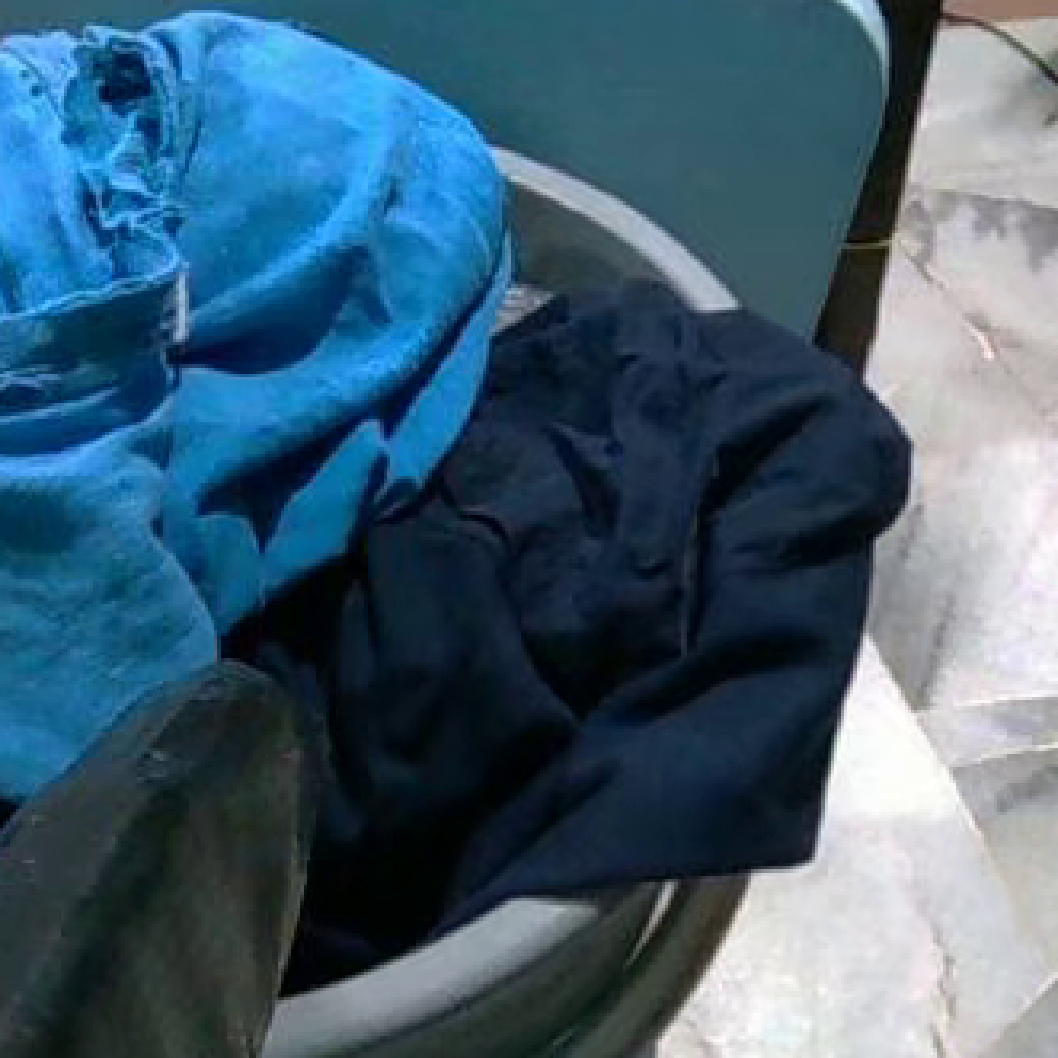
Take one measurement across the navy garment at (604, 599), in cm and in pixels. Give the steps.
Actual size ≈ 14.8 cm
Edge pixels: (298, 677), (884, 529)
Size in the image = √((884 − 298)² + (677 − 529)²) = 604 px
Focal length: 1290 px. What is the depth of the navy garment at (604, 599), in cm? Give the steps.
Distance from the camera = focal length × actual size / size in the image = 1290 × 14.8 / 604 = 31.6 cm
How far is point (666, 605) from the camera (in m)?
0.309
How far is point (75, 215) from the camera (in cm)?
28.2
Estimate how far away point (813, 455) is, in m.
0.313
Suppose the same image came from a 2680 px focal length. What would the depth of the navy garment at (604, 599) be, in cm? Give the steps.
Distance from the camera = focal length × actual size / size in the image = 2680 × 14.8 / 604 = 65.7 cm
